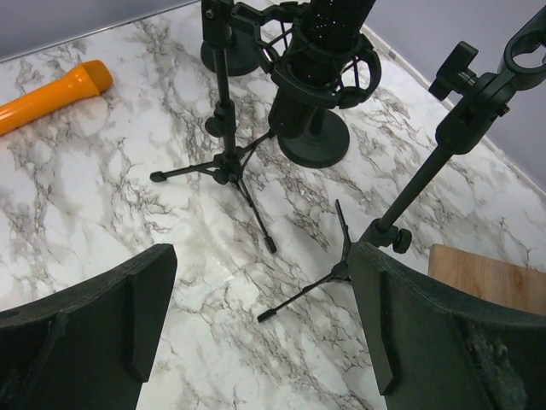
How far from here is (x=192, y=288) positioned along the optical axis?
0.406m

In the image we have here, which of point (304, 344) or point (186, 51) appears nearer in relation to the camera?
point (304, 344)

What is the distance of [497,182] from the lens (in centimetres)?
50.2

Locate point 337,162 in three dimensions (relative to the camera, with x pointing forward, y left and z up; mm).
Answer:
(499, -92, 66)

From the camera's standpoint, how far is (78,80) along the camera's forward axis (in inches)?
19.42

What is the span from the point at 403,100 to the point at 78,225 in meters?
0.535

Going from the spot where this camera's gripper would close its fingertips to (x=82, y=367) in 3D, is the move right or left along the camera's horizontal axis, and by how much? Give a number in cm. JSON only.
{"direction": "left", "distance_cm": 3.9}

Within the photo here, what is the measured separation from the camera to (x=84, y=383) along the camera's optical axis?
0.255 feet

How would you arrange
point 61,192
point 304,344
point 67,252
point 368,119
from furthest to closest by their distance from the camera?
point 368,119, point 61,192, point 67,252, point 304,344

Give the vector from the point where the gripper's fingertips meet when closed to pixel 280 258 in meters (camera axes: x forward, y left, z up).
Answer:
(0.280, -0.012, -0.046)

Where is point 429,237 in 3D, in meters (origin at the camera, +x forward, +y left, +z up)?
(0.454, -0.210, -0.041)

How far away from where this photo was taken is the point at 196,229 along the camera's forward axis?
1.444 feet

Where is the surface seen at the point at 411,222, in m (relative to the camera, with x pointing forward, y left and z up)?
(0.463, -0.189, -0.022)

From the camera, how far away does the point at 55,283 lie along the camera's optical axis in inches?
15.70

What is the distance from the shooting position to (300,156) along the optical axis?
19.20 inches

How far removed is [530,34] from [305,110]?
170 millimetres

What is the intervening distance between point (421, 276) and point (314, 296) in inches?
12.67

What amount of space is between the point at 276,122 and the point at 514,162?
0.429 metres

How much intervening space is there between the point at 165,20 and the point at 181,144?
29.4cm

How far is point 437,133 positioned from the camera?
177mm

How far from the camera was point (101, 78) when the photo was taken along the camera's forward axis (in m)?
0.508

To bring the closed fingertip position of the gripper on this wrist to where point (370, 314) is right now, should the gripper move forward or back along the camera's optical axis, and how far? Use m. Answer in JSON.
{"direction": "back", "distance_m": 0.032}

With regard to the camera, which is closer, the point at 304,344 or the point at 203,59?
the point at 304,344

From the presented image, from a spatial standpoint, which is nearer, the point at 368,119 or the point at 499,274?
the point at 499,274

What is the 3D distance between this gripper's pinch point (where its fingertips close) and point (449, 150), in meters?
0.113

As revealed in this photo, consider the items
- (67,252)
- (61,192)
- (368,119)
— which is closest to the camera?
(67,252)

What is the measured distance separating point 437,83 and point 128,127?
46.1 centimetres
